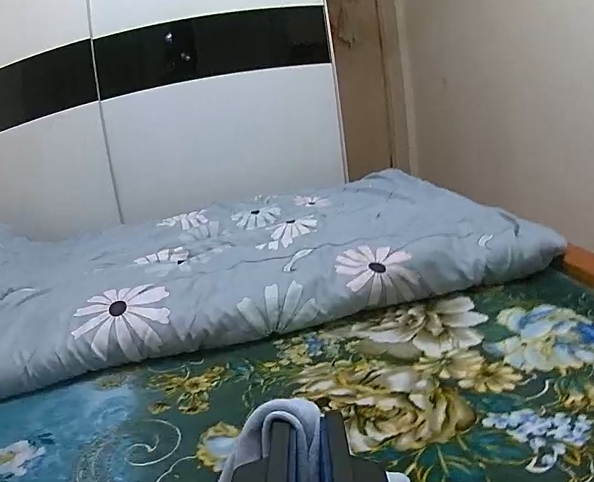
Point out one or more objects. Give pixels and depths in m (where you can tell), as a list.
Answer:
- garment [260, 429]
- pale blue daisy quilt [133, 308]: 0.667 m
- white wardrobe [105, 74]: 1.539 m

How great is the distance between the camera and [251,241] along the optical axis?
0.924 m

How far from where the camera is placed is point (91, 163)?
1.612 meters

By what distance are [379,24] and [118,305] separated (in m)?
3.018

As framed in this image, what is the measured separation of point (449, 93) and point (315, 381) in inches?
95.70

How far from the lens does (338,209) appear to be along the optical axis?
3.758ft

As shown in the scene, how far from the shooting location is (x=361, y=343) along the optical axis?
2.011 ft

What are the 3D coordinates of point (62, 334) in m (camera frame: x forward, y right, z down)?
(0.640, -0.394, 0.143)

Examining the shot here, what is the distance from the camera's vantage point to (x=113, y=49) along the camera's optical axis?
4.981 ft

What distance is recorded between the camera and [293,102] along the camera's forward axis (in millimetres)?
1745

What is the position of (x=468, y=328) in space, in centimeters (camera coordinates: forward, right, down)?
(60.3, 25.7, 12.5)

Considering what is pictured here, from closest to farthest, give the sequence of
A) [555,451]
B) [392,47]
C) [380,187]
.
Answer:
1. [555,451]
2. [380,187]
3. [392,47]

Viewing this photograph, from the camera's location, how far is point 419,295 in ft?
2.282

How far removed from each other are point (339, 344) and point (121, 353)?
13.22 inches

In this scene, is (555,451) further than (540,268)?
No

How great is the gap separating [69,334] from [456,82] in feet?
8.141

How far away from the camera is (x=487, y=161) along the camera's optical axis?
2282 millimetres

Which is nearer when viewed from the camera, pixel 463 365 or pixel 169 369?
pixel 463 365
